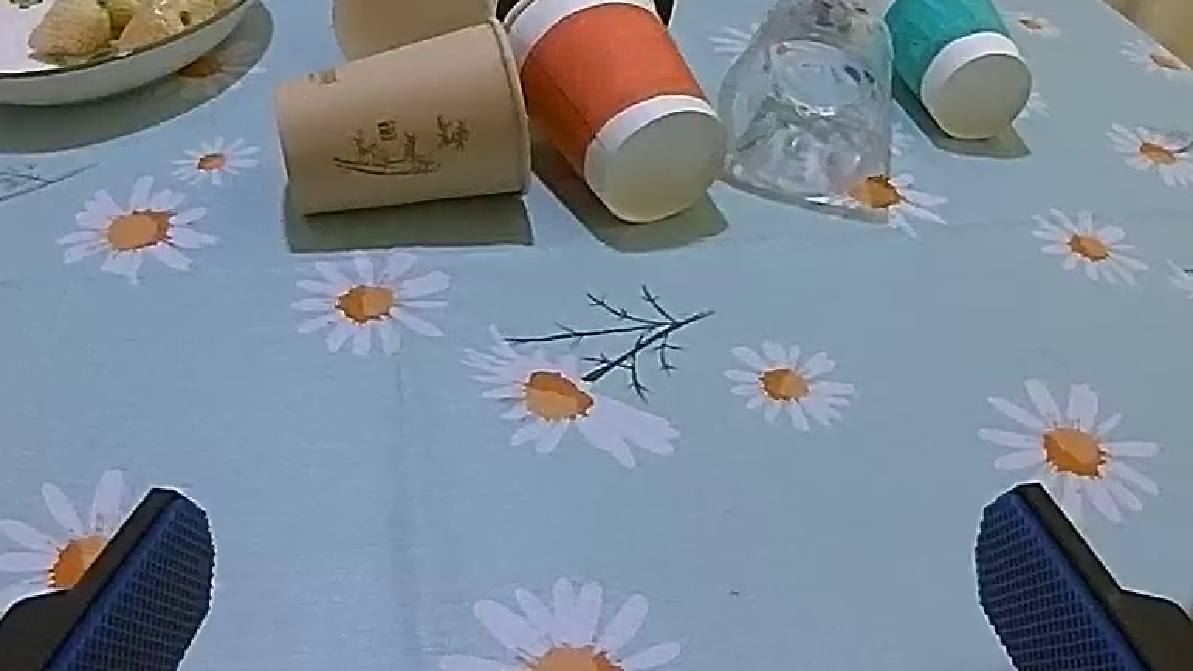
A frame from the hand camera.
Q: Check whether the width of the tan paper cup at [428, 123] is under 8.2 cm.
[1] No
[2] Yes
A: 2
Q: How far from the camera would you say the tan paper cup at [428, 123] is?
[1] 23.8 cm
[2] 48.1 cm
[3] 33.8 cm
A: 3
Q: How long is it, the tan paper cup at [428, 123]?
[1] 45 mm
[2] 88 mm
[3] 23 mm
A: 2
